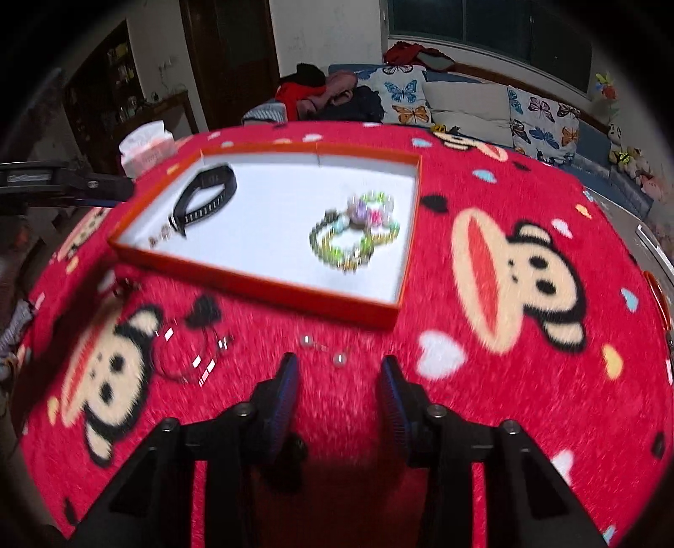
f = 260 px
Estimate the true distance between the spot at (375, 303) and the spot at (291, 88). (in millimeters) 1496 mm
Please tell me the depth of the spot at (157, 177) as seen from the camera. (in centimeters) 34.4 cm
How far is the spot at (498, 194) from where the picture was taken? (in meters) 0.235 m
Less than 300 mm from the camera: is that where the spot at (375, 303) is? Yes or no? yes
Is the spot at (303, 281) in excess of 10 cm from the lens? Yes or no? yes
